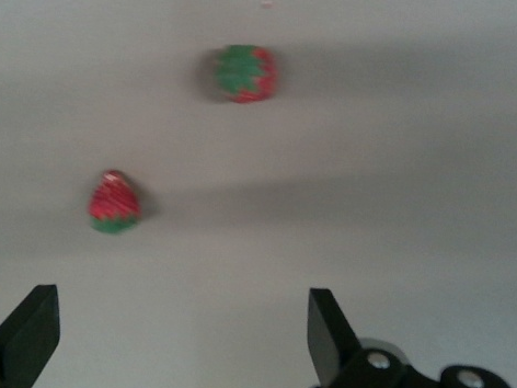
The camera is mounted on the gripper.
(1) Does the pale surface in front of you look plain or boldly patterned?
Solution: Plain, with soft shadows
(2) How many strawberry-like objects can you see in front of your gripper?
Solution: Two
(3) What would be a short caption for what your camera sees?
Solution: Toy-like strawberries in front of a black gripper
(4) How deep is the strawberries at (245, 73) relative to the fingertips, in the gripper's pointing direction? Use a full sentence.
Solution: The approach-axis offset between the TCP and the strawberries at (245, 73) is 0.06 m.
